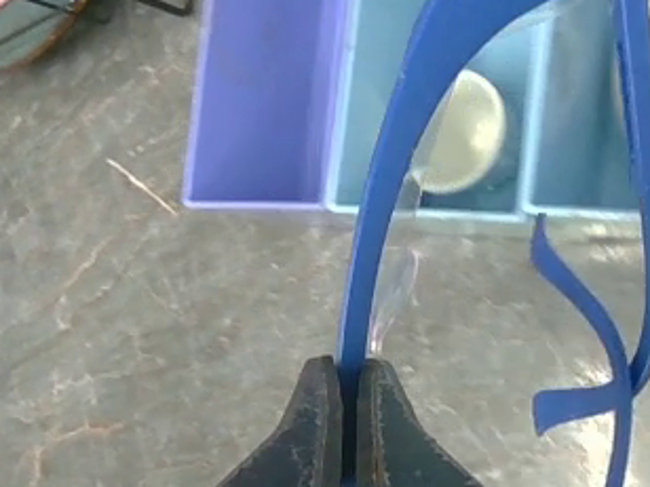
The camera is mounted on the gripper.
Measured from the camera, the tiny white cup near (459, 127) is 12 in away.
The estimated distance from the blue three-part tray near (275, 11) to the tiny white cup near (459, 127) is 5 in.
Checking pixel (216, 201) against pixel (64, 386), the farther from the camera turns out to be pixel (64, 386).
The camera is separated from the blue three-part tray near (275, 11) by 15 in.
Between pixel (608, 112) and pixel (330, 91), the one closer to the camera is pixel (608, 112).
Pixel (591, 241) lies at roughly 12 in from the camera.
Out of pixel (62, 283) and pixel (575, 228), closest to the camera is pixel (575, 228).
